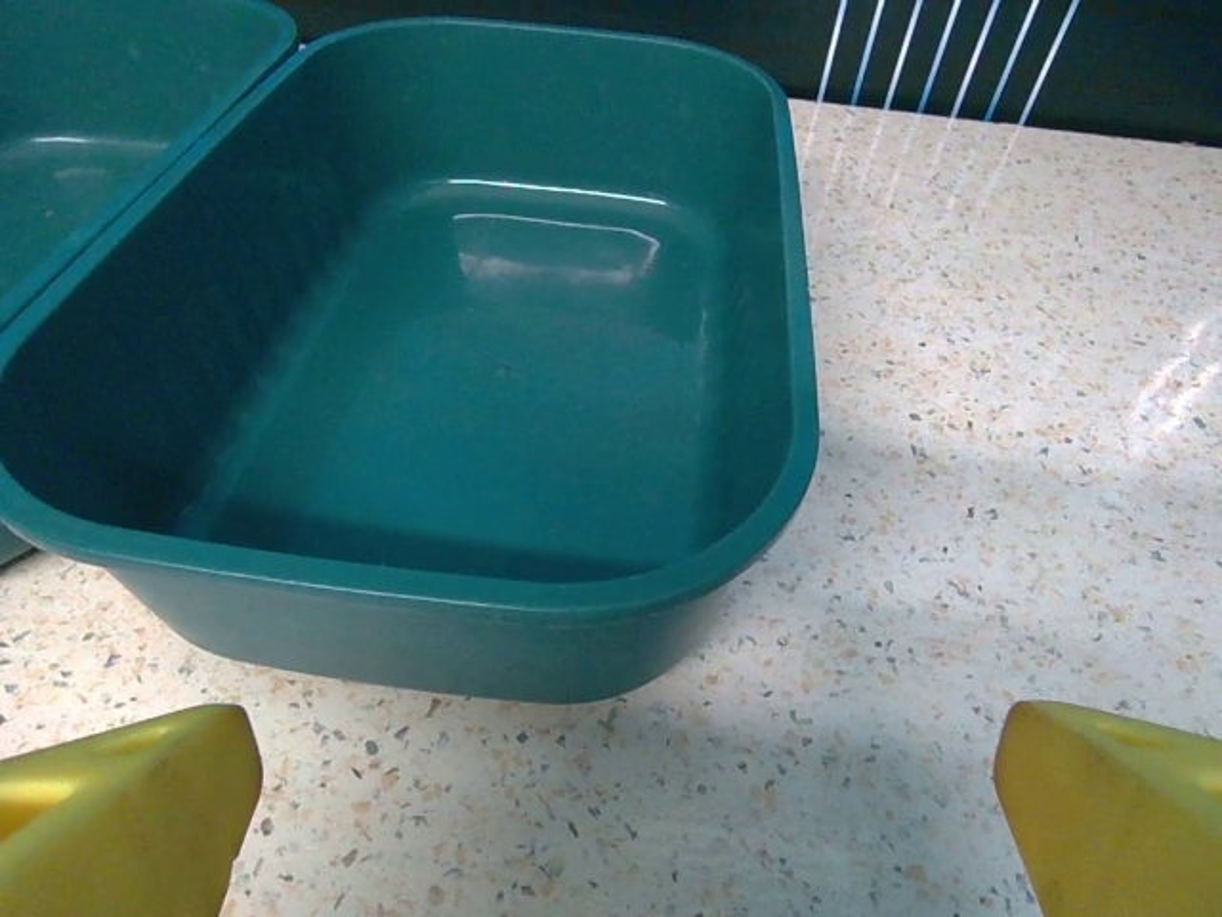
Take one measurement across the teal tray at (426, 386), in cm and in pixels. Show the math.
Physical size ≈ 16.2 cm
Edge pixels: (20, 318), (813, 388)
Size in pixels = √((813 − 20)² + (388 − 318)²) = 796 px
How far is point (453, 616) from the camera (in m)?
0.12
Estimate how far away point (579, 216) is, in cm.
30.2
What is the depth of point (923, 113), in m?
0.41
